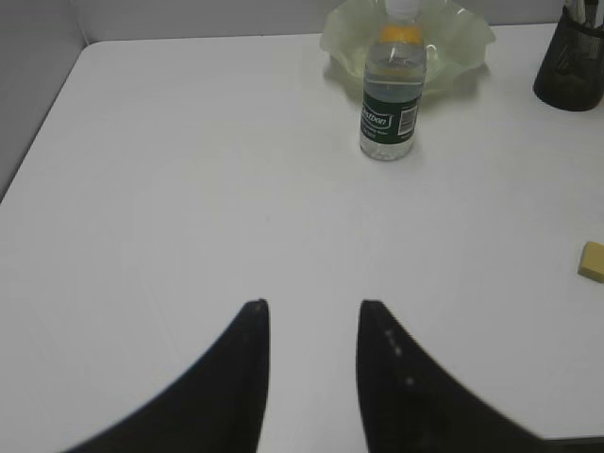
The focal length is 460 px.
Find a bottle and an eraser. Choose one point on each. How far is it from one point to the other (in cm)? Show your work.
Bottle: at (393, 90), depth ~ 44.0 cm
Eraser: at (591, 262), depth ~ 39.9 cm
Gap in the image plane ~ 22.5 cm
Depth gap = 44.0 - 39.9 = 4.1 cm
Total distance = sqrt(gap in the image plane**2 + depth gap**2) = sqrt(22.5**2 + 4.1**2) = 22.9 cm
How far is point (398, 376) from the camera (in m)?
0.082
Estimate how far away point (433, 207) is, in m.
0.458
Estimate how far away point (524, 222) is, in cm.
44.3
